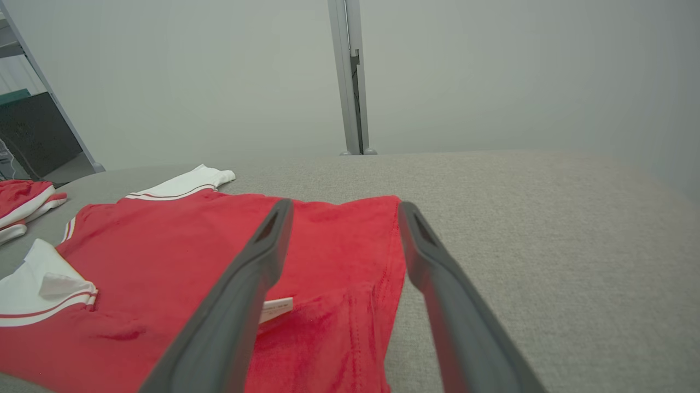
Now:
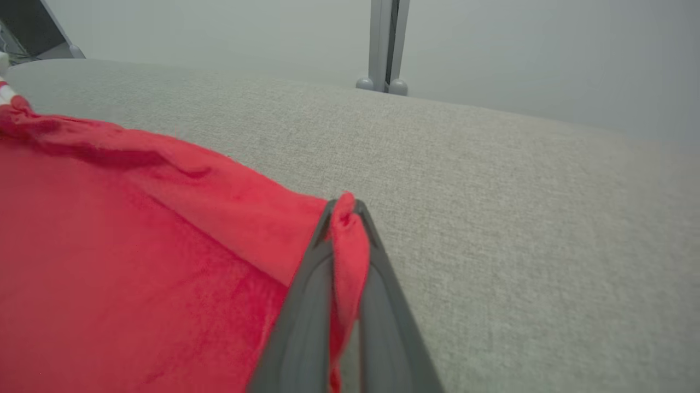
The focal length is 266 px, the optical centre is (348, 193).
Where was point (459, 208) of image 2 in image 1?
[418, 196]
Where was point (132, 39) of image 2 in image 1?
[154, 151]
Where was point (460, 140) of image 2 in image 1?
[413, 168]
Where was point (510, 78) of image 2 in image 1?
[444, 133]
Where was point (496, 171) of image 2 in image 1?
[435, 178]
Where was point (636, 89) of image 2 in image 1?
[527, 124]
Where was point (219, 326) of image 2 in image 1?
[321, 253]
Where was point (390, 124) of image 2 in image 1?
[373, 168]
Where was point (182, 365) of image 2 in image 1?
[311, 268]
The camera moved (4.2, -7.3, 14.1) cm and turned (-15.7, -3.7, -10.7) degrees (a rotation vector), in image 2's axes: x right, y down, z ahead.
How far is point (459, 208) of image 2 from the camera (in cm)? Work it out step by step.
In image 1: (418, 196)
Lens distortion: small
Without the rotation = (418, 196) rotated by (15.7, 3.7, 10.7) degrees = (444, 137)
Parallax in y = 137 - 208 = -71 px
Pixels from centre = 137 - 193 = -56 px
Depth = (focal length · move down - pixels from centre · move ahead) / parallax = (266 · (-7.3) - (-56) · 14.1) / (-71) = (-1941.8 - (-789.6)) / (-71) = -1152.2 / (-71) = 16.2 cm
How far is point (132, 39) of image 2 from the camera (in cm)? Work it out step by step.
In image 1: (154, 151)
Lens distortion: too large to triangulate
Depth ≈ 68.0 cm
